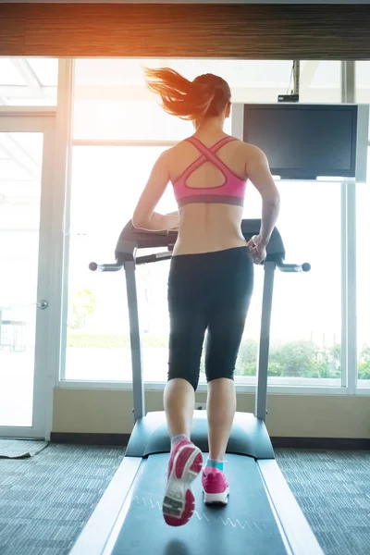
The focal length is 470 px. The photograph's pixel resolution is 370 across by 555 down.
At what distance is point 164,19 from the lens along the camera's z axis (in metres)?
2.73

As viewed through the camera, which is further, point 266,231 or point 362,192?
point 362,192

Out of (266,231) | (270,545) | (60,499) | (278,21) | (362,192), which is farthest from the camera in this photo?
(362,192)

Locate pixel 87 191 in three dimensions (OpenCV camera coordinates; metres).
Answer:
(-0.75, -0.66, 3.64)

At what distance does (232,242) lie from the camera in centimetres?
160

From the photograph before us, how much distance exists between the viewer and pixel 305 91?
11.7 ft

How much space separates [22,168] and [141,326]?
1516 mm

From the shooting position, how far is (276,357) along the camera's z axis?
3.53 meters

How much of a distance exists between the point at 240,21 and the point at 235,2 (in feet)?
0.34

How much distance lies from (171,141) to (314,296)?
159 cm

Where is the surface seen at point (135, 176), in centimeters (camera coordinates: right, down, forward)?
(-38, -78, 364)

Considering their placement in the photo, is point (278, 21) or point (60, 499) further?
point (278, 21)

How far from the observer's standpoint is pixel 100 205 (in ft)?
11.9

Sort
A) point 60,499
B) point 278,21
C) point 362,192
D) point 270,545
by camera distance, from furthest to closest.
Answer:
point 362,192
point 278,21
point 60,499
point 270,545

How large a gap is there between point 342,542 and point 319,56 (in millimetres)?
2455

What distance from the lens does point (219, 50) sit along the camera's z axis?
2697mm

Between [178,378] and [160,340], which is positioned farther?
[160,340]

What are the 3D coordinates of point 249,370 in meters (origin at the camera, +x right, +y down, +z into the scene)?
(0.48, 0.69, 3.51)

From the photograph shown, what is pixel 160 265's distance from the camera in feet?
11.9

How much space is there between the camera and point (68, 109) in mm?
3549

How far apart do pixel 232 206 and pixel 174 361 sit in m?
0.56

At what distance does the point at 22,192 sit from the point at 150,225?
7.22 ft

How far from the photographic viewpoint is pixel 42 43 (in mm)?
2764
